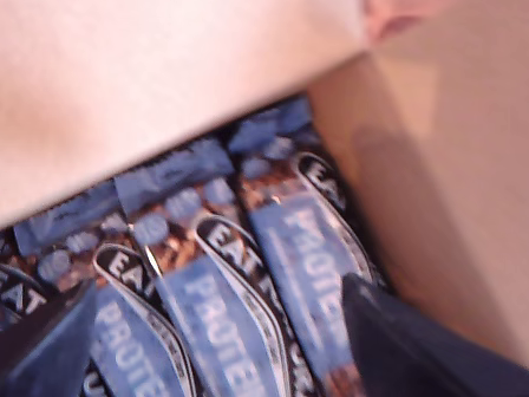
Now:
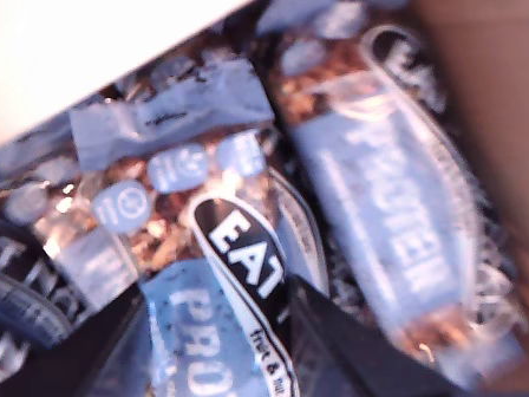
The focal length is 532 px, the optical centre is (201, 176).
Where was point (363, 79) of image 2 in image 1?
[293, 184]
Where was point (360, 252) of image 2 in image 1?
[297, 307]
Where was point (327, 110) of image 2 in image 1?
[272, 202]
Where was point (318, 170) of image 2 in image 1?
[267, 243]
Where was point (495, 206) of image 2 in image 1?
[392, 288]
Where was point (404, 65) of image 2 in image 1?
[318, 177]
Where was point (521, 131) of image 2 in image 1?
[393, 219]
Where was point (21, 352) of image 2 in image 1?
hidden
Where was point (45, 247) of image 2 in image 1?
hidden
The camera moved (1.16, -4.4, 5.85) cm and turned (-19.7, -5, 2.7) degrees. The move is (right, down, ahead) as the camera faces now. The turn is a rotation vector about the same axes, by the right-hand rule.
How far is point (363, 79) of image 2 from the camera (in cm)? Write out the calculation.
In image 1: (293, 184)
Lens distortion: small
Corrected for the turn = (293, 184) rotated by (19.7, 5, -2.7) degrees = (345, -13)
Parallax in y = -13 - 79 = -92 px
Pixels from centre = -13 - 176 = -189 px
Depth = (focal length · move down - pixels from centre · move ahead) / parallax = (532 · (-4.4) - (-189) · 5.85) / (-92) = (-2340.8 - (-1105.65)) / (-92) = -1235.15 / (-92) = 13.4 cm
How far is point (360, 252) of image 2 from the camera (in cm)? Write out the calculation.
In image 1: (297, 307)
Lens distortion: small
Corrected for the turn = (297, 307) rotated by (19.7, 5, -2.7) degrees = (345, 116)
Parallax in y = 116 - 252 = -136 px
Pixels from centre = 116 - 176 = -60 px
Depth = (focal length · move down - pixels from centre · move ahead) / parallax = (532 · (-4.4) - (-60) · 5.85) / (-136) = (-2340.8 - (-351)) / (-136) = -1989.8 / (-136) = 14.6 cm
